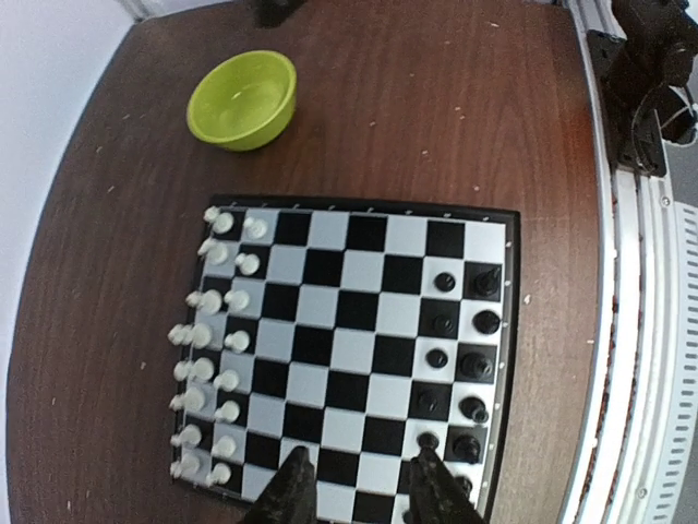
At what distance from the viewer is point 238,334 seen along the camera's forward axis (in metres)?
0.291

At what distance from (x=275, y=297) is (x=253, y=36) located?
1.147 ft

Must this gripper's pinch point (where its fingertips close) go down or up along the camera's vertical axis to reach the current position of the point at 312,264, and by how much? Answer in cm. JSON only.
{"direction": "up", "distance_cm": 5.9}

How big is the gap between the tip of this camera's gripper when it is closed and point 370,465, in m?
0.190

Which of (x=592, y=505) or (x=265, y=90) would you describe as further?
(x=265, y=90)

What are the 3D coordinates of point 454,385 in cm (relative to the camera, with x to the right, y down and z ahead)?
(7.2, 8.5, 26.0)

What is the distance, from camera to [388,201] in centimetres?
30.2

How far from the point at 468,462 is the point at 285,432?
14.5cm

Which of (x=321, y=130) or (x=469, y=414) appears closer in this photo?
(x=469, y=414)

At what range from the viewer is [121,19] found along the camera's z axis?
47.3cm

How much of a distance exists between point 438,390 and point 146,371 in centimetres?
28.1

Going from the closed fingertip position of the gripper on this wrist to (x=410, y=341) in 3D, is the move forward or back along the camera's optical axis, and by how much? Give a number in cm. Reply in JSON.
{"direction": "forward", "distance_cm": 18.0}

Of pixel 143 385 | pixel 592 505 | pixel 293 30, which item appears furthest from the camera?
pixel 293 30

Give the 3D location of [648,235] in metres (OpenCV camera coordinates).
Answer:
(0.273, -0.034, 0.271)

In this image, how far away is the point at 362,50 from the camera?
364 millimetres

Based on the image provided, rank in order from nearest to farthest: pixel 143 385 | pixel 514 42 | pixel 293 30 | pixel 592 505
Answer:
pixel 592 505 < pixel 143 385 < pixel 514 42 < pixel 293 30

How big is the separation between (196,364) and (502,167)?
0.322 meters

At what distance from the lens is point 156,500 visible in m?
0.290

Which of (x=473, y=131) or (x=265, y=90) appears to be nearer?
(x=473, y=131)

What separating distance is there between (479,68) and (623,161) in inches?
6.97

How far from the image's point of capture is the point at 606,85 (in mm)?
295

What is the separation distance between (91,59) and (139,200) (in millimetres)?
357

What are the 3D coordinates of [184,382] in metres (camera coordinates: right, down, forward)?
(-0.155, 0.098, 0.293)

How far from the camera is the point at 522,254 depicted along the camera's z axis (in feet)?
0.950

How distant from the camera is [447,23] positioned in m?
0.359

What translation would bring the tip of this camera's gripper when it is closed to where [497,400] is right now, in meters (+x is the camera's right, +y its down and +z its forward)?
(0.104, 0.044, 0.160)

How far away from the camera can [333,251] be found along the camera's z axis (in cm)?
29.8
